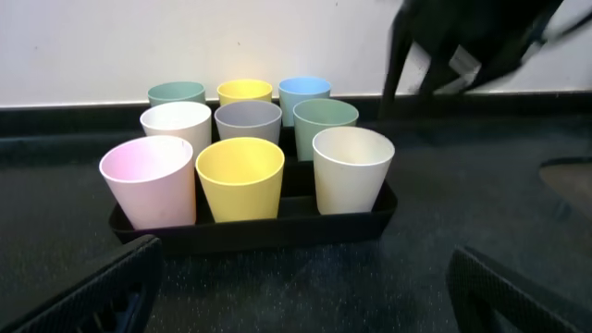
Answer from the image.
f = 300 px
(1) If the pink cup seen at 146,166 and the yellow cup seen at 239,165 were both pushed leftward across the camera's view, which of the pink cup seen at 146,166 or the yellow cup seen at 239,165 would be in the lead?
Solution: the pink cup
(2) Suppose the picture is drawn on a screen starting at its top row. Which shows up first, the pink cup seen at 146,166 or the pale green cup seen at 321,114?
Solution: the pale green cup
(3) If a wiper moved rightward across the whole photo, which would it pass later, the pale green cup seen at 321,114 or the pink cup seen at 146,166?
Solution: the pale green cup
